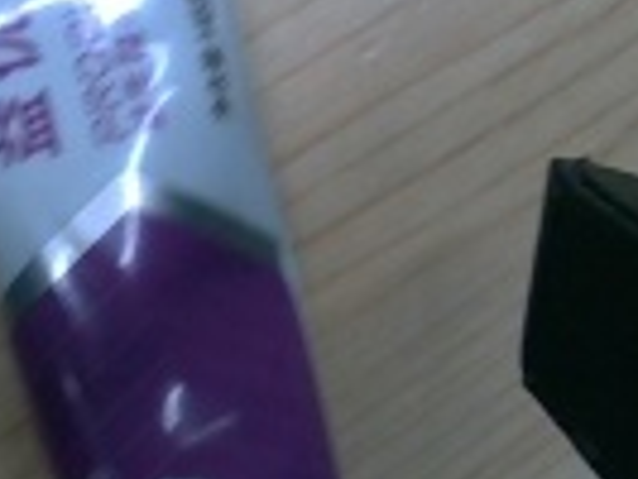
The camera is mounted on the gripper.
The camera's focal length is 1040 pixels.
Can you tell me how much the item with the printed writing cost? I can't tell its price from here.
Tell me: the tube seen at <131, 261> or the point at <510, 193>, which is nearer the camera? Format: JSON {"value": "tube seen at <131, 261>"}
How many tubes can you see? I can see one tube.
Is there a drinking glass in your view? No, I don't see one.
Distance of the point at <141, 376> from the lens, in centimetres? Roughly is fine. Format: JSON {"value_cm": 12}
